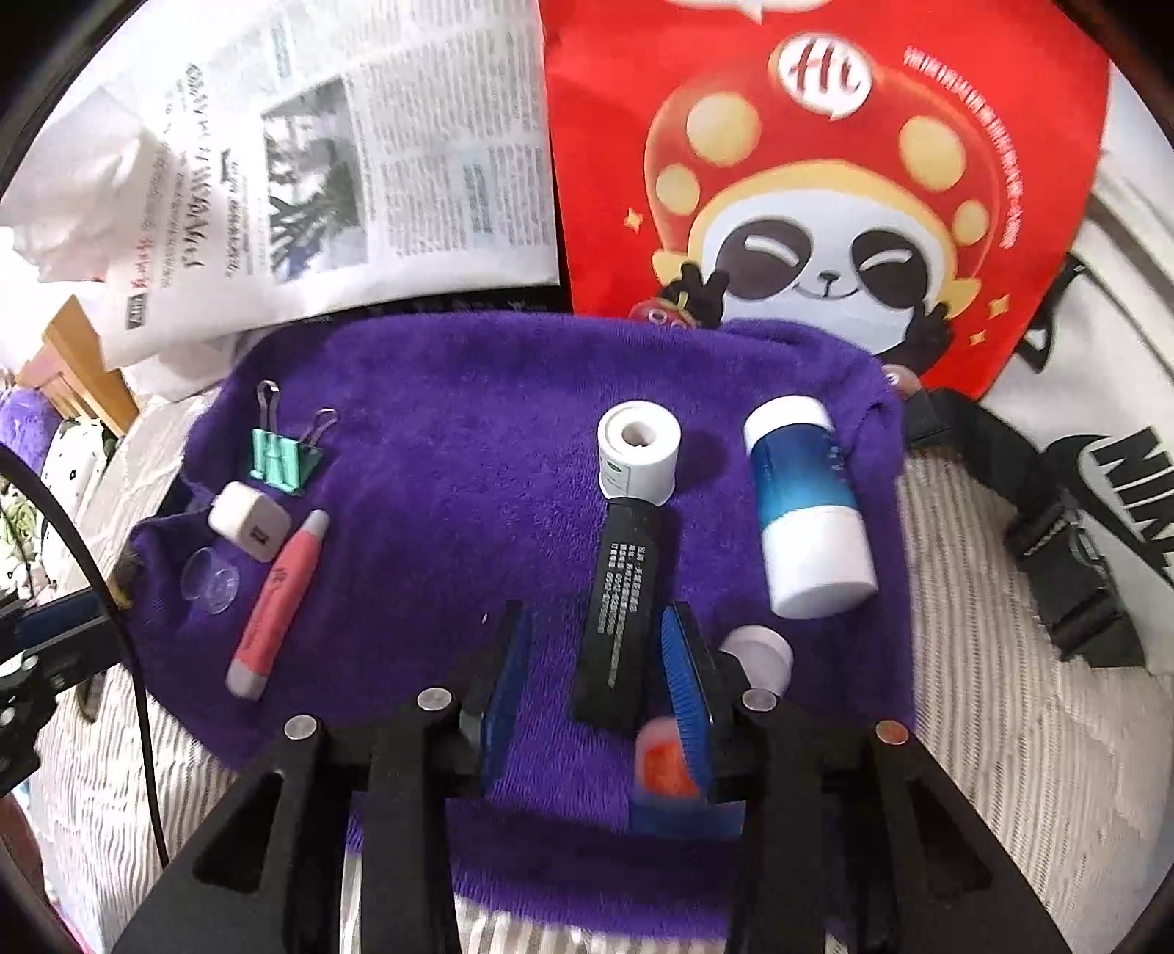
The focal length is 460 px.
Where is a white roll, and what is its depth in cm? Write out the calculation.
Position in the image: (637, 451)
Endpoints: (630, 498), (643, 401)
Size in the image = √((643 - 630)² + (498 - 401)²) = 98 px
True size ≈ 3.5 cm
Distance from the camera = focal length · true size / size in the image = 460 · 3.5 / 98 = 16.4 cm
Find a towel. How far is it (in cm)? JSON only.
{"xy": [455, 412], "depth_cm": 20.3}
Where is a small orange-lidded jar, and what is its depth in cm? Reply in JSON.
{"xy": [664, 765], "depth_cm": 10.8}
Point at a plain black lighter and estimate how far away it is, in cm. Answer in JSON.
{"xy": [621, 610], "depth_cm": 14.0}
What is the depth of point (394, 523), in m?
0.175
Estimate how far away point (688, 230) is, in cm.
15.3
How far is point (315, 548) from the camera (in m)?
0.162
